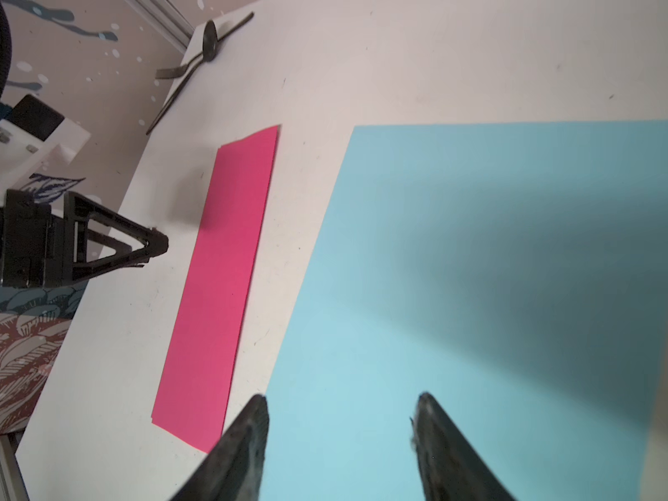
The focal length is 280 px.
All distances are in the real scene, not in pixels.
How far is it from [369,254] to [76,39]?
0.587 m

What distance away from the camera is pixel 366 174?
0.234 meters

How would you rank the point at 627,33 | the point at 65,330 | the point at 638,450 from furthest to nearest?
the point at 65,330, the point at 627,33, the point at 638,450

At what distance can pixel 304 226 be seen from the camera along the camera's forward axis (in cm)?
25.3

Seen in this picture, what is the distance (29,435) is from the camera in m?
0.413

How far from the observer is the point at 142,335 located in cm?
33.6

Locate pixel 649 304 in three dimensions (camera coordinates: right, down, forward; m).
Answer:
(0.150, 0.024, 0.131)

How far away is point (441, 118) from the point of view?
0.699 ft

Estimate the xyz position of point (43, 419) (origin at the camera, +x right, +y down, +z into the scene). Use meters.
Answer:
(-0.408, 0.221, 0.404)

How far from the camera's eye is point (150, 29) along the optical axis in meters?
0.520

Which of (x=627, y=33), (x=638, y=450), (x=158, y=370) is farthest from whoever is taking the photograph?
(x=158, y=370)

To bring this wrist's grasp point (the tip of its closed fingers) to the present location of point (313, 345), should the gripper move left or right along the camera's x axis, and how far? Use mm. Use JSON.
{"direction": "left", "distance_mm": 22}

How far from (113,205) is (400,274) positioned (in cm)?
57.3

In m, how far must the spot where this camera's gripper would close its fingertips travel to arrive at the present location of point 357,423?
0.106

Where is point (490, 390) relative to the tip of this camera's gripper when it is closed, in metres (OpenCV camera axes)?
(0.079, 0.021, 0.059)

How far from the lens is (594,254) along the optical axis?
0.479 feet

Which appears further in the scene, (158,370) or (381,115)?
(158,370)

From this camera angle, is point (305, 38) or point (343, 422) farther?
point (305, 38)

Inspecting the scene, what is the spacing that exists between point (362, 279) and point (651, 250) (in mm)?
155

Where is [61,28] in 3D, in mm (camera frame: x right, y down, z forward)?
(-418, -318, 435)

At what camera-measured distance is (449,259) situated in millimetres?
182

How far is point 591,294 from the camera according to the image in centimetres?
14.3

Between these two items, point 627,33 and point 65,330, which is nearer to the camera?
point 627,33

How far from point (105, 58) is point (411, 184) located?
582 millimetres

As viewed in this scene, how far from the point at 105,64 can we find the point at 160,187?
10.15 inches

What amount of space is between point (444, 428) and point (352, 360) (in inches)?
5.23

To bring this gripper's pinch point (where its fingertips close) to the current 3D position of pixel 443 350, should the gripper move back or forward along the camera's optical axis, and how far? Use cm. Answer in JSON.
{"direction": "forward", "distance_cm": 7.5}
